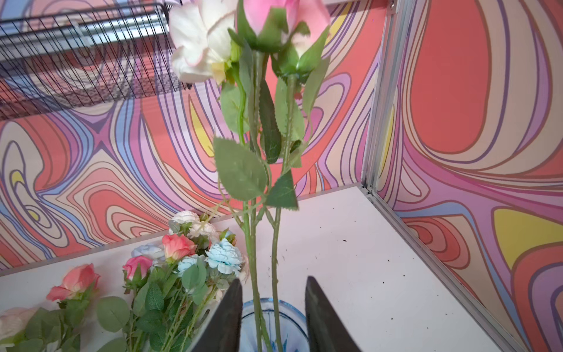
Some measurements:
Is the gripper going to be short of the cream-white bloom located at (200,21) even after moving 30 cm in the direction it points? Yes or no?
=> no
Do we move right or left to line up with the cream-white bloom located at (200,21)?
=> left
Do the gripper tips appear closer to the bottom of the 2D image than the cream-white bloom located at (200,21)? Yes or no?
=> yes
